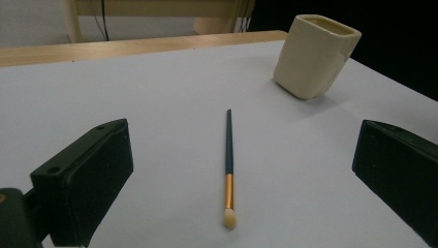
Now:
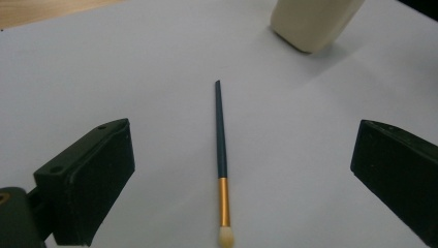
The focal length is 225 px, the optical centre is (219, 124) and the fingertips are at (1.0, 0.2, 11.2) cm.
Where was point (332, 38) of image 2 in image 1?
[322, 89]
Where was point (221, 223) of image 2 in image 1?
[226, 206]
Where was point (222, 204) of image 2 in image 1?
[228, 192]
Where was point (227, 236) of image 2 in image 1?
[230, 215]
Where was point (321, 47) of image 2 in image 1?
[314, 94]
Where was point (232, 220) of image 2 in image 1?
[236, 208]
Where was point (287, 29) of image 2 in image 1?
[286, 79]
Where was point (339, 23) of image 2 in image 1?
[326, 76]
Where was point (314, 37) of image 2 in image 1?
[308, 86]
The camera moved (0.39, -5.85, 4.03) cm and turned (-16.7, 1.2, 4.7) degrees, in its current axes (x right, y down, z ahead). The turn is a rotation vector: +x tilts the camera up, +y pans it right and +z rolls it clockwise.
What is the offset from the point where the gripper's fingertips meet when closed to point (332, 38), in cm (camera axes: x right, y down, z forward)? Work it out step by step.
Same point in image 1: (322, 89)
Lens distortion: small
Corrected for the turn = (322, 89) rotated by (16.7, -1.2, -4.7) degrees = (320, 8)
Disparity in y = 8 − 38 = -30 px
Pixels from centre = 8 − 124 = -116 px
Depth = (focal length × move down − pixels from centre × move ahead) / disparity = (225 × (-5.85) − (-116) × 4.03) / (-30) = (-1316.25 − (-467.48)) / (-30) = -848.77 / (-30) = 28.3 cm
Right of the camera = (x − centre x) × depth / focal length = (332 − 219) × 28.3 / 225 = 14.2 cm
Down from the camera = (y − centre y) × depth / focal length = (38 − 124) × 28.3 / 225 = -10.8 cm
From the fingertips = (right, down, depth) − fingertips = (14.2, -10.8, 28.3) − (1.0, 0.2, 11.2) = (13.2, -11.0, 17.1) cm
Between the fingers? no
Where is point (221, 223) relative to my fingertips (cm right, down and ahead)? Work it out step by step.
Same point in image 1: (226, 206)
Lens distortion: small
Corrected for the turn = (226, 206) rotated by (16.7, -1.2, -4.7) degrees = (225, 137)
Disparity in y = 137 − 223 = -86 px
Pixels from centre = 137 − 124 = 13 px
Depth = (focal length × move down − pixels from centre × move ahead) / disparity = (225 × (-5.85) − 13 × 4.03) / (-86) = (-1316.25 − 52.39) / (-86) = -1368.64 / (-86) = 15.9 cm
Right of the camera = (x − centre x) × depth / focal length = (221 − 219) × 15.9 / 225 = 0.1 cm
Down from the camera = (y − centre y) × depth / focal length = (223 − 124) × 15.9 / 225 = 7.0 cm
From the fingertips = (right, down, depth) − fingertips = (0.1, 7.0, 15.9) − (1.0, 0.2, 11.2) = (-0.9, 6.8, 4.7) cm
Between the fingers? no
